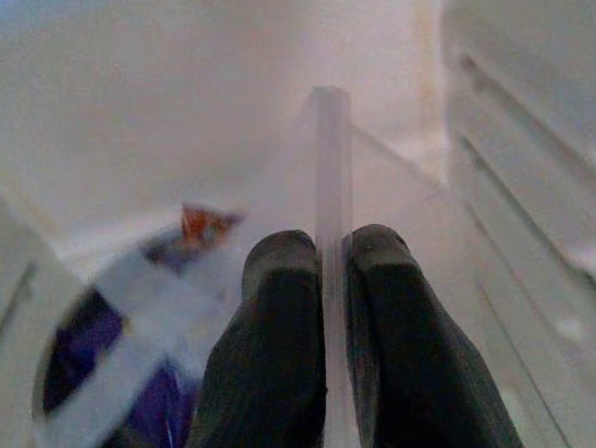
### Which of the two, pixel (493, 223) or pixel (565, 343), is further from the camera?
pixel (493, 223)

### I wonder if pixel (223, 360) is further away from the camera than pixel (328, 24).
no

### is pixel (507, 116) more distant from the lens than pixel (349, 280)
yes

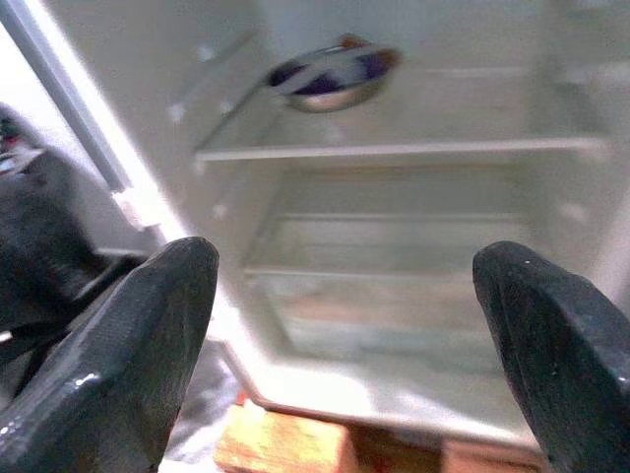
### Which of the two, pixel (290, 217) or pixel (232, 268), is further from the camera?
pixel (290, 217)

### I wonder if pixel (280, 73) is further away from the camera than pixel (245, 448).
no

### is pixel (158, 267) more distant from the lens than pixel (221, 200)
no

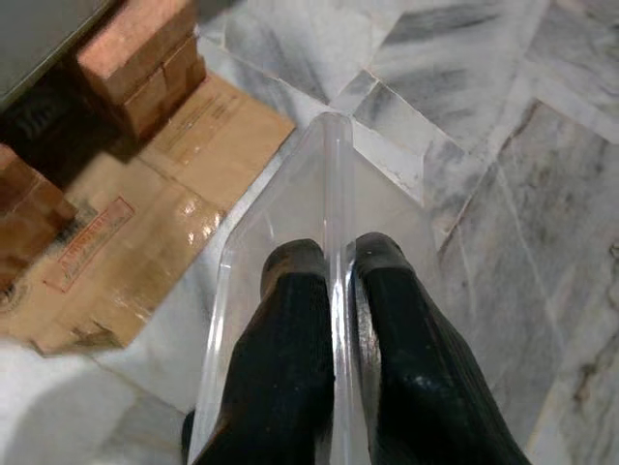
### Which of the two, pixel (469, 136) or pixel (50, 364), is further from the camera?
pixel (469, 136)

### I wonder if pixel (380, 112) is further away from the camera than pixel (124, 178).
yes

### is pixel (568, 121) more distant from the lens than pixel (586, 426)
yes

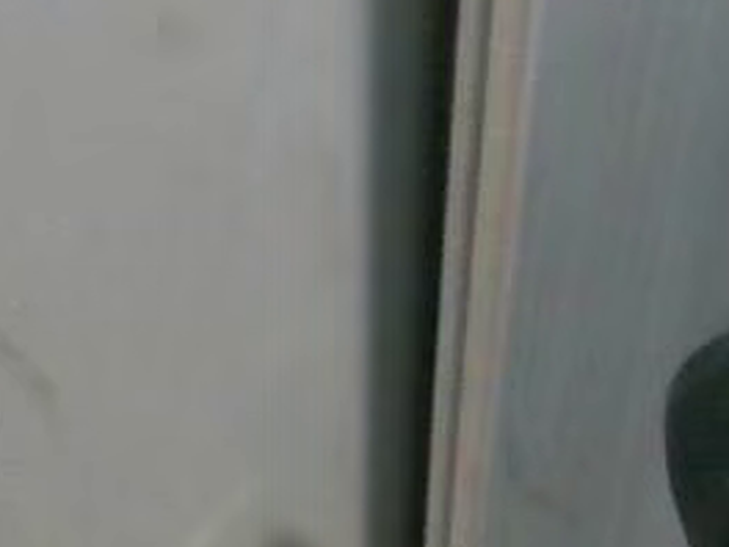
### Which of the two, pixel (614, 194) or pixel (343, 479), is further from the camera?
pixel (343, 479)

